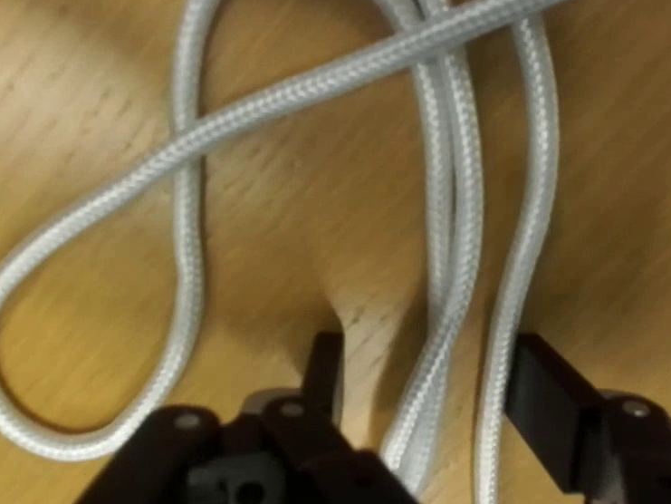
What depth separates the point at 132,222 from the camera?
0.499ft

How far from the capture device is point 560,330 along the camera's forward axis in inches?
6.46

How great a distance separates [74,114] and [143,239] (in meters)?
0.031

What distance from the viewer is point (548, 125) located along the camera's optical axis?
14.8 cm

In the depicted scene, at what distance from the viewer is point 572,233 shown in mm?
157

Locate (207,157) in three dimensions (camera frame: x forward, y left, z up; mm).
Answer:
(149, 29, 21)

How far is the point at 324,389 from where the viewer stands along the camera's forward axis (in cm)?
13.4

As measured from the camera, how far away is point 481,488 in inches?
6.81

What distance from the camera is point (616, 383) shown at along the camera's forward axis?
0.169 meters

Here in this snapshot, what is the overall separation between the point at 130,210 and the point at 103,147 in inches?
0.60

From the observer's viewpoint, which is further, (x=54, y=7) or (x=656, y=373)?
(x=656, y=373)

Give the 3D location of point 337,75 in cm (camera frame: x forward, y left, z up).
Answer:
(14.2, 0.0, 3.7)

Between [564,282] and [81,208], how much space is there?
114 millimetres

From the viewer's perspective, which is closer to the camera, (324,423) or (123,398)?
(324,423)

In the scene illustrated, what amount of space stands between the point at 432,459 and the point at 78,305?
97mm

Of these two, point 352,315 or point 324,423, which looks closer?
point 324,423

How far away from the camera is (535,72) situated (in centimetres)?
14.5
